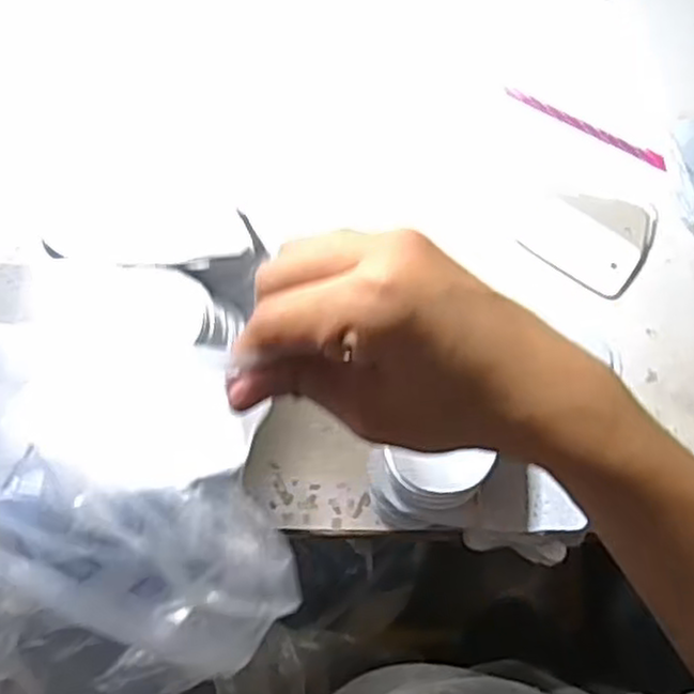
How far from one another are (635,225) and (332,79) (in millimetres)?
402

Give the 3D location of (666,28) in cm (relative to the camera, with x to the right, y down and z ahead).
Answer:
(33.1, -32.9, 80.5)

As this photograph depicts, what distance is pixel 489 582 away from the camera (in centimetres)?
110.1

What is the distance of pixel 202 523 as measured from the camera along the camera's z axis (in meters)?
0.380

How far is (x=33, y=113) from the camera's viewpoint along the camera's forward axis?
2.916 ft

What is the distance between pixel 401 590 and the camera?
42.55 inches

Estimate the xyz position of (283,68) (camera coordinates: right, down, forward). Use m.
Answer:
(-0.072, -0.320, 0.914)

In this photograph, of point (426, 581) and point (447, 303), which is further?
point (426, 581)

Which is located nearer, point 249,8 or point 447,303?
point 447,303

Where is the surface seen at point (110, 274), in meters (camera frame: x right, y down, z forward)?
(-0.144, -0.044, 0.488)

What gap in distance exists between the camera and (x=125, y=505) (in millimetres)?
359

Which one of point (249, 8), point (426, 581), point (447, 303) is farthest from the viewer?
point (426, 581)

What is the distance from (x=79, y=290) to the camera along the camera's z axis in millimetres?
484

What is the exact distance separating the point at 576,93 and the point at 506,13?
0.140 m

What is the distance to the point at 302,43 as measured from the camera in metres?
0.923

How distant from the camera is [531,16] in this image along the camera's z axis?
0.875 meters

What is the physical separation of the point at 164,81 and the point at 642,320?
588 mm

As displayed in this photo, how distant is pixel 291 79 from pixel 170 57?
0.455 ft

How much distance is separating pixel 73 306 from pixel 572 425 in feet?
1.055

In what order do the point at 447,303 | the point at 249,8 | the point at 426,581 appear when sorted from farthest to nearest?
the point at 426,581
the point at 249,8
the point at 447,303

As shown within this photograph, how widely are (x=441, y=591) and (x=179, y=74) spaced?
2.458 ft

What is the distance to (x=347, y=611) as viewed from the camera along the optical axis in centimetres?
105.2
